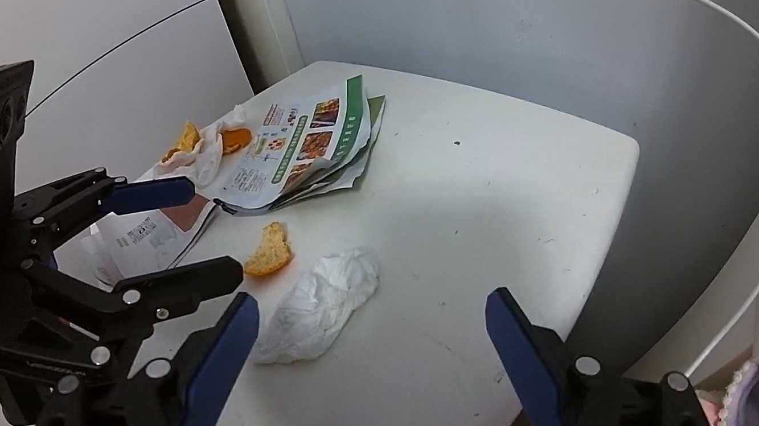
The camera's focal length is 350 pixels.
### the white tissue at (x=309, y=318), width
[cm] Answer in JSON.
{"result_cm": 2.9}

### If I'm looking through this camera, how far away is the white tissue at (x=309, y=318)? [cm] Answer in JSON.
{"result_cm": 15.1}

